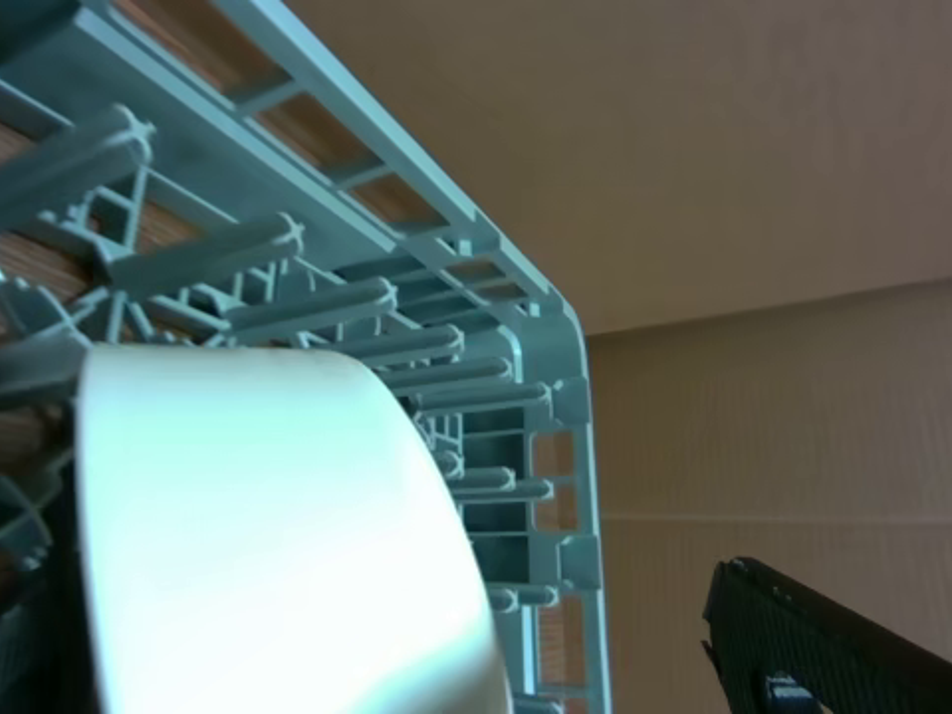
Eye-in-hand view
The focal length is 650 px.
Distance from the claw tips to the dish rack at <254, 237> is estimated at 11.7 centimetres.
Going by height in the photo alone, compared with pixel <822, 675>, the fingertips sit higher.
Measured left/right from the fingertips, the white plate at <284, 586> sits 1.4 centimetres to the left.
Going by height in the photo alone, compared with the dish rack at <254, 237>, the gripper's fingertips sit lower.
